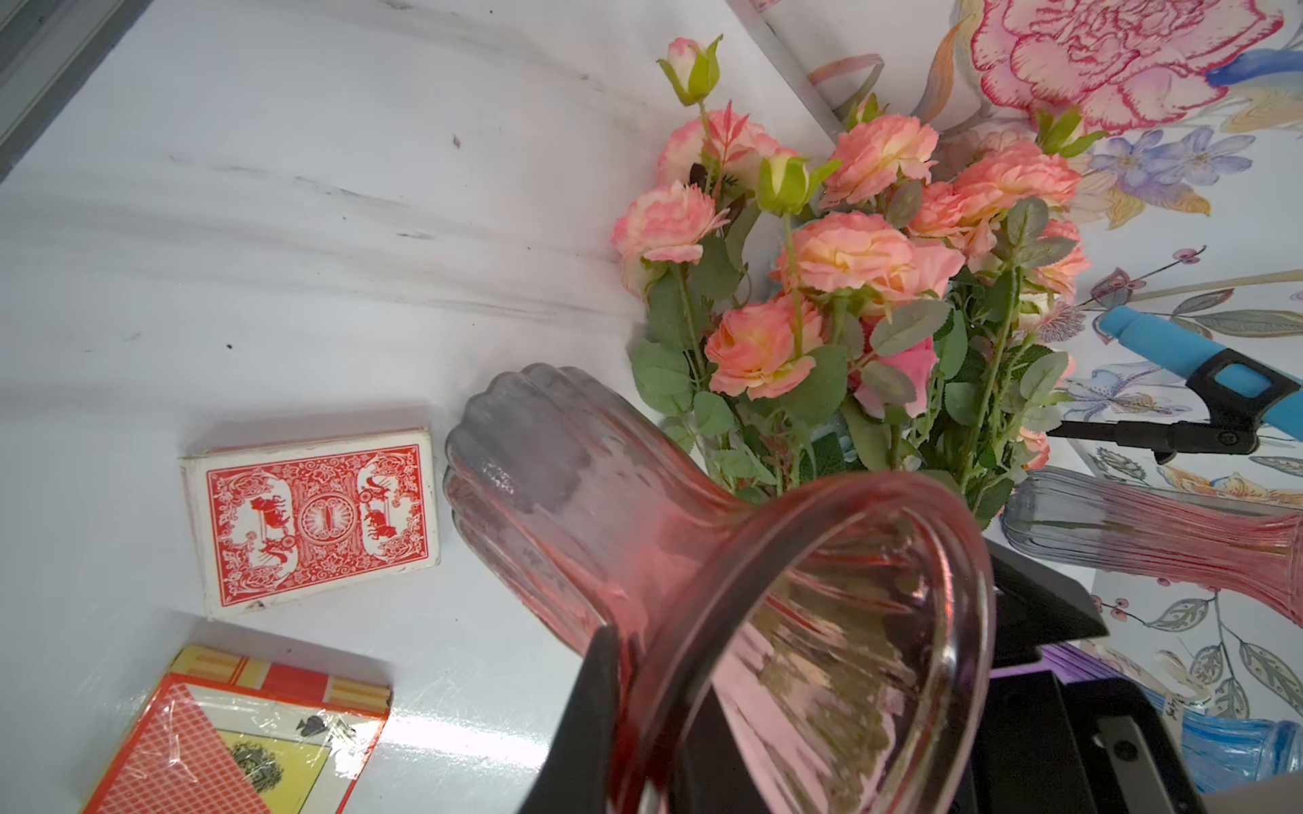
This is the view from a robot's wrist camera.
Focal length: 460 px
Q: Going by the photo, to move the vase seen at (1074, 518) to where the red-backed playing card is, would you go right or left?
A: left
Q: From what you can see on screen, is the leaf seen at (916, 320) up or down from the vase?
A: up
Q: The red-backed playing card doesn't move. Which way, right or left, does the leaf need to travel in the image to reach it?
A: left
Q: Based on the image, is the red-backed playing card more than 0.039 m across? Write 1 for yes and 0 for no.
A: 1
